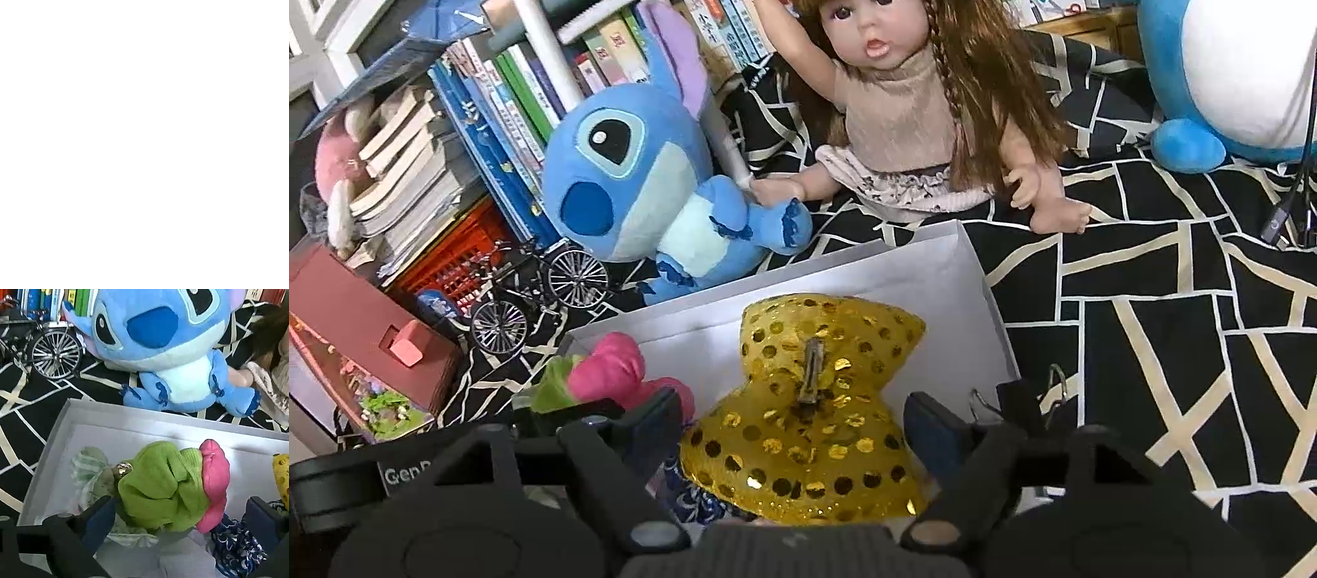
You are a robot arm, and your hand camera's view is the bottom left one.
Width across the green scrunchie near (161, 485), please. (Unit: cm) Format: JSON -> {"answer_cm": 5.1}
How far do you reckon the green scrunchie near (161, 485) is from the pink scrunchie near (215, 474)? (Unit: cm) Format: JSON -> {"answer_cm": 3.3}
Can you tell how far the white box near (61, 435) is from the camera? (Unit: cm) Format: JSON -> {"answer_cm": 24.5}
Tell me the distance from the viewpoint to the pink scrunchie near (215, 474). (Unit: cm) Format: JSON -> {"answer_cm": 17.0}
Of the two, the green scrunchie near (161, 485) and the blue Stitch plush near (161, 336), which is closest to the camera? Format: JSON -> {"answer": "green scrunchie"}
